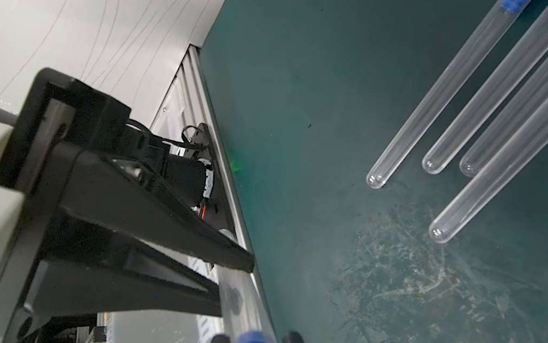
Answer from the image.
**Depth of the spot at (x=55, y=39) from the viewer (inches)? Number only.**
23

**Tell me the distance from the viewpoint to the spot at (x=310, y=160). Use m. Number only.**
0.36

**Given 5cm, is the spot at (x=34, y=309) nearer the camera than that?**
no

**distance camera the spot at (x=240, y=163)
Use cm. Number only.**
46

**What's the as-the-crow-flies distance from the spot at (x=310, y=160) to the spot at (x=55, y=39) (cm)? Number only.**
51

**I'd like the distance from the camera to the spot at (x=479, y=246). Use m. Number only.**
0.23

